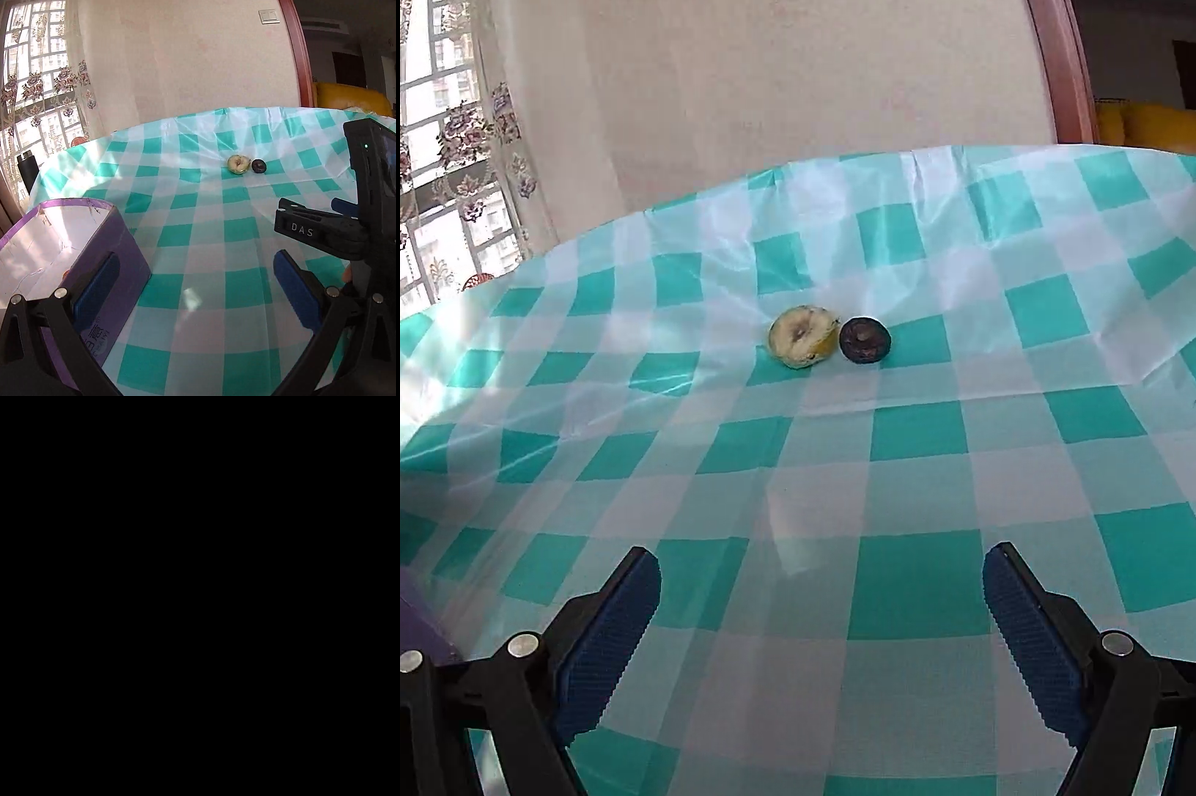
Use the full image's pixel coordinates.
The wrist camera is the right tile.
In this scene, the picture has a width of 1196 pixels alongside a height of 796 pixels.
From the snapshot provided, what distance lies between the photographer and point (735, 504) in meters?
0.253

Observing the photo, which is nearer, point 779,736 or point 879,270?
point 779,736

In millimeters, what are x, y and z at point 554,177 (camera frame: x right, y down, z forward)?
(-621, -570, 929)

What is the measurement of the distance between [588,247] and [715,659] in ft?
1.565

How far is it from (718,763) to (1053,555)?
0.162 m

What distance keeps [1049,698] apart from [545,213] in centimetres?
133.1

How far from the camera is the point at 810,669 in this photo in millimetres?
152

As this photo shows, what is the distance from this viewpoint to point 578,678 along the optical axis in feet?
0.211

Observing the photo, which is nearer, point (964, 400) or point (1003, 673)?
point (1003, 673)

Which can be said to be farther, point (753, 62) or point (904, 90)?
point (753, 62)

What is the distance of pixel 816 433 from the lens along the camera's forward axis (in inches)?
11.65

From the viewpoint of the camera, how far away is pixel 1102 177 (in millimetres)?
307

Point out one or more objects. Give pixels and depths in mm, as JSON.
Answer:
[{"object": "dark plum", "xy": [865, 338], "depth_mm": 357}, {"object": "pale green fruit", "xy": [801, 338], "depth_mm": 379}]

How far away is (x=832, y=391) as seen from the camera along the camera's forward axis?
33.7 cm

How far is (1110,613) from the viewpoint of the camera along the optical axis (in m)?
0.131

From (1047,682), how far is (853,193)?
1.349ft

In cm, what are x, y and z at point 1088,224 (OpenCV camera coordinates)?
(24.8, -15.8, 31.3)

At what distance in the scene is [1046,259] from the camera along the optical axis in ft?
1.072
